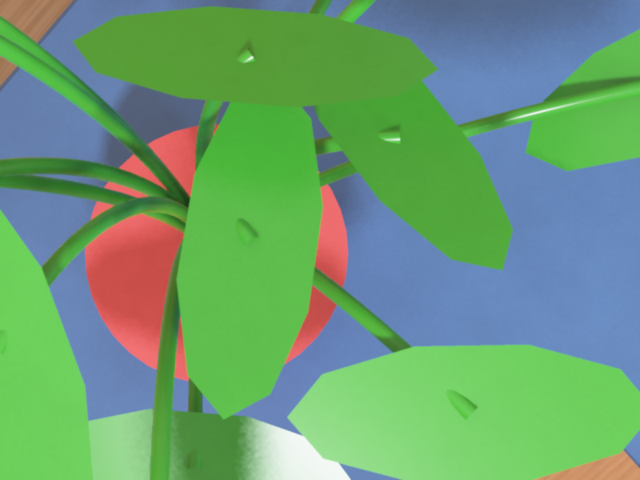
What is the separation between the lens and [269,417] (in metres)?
0.706

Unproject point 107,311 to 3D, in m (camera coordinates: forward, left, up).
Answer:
(0.635, 0.069, -0.023)

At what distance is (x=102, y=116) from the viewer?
456 millimetres

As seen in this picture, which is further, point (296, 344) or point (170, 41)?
point (296, 344)

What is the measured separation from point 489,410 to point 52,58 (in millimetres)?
128

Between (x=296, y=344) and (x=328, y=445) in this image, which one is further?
(x=296, y=344)

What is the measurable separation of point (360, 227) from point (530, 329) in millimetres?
72

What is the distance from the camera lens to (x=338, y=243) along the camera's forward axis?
638 millimetres

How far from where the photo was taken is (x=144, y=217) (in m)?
0.640

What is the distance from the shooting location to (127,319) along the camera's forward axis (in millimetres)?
635

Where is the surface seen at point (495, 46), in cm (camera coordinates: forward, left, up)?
(72.9, -6.6, 7.2)

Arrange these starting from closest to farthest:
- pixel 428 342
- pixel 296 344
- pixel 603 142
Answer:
pixel 603 142
pixel 296 344
pixel 428 342

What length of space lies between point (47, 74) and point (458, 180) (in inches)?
4.09

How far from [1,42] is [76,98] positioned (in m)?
0.035

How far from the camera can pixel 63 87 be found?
434 millimetres

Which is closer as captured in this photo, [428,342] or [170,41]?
[170,41]

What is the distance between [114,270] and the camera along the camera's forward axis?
63.7 cm

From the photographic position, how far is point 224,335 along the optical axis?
43.1 centimetres

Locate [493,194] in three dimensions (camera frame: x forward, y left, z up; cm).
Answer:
(46.8, -4.2, 1.1)

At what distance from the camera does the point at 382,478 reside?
703 millimetres

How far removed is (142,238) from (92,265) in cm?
1.9

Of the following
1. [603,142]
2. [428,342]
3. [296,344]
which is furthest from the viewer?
[428,342]
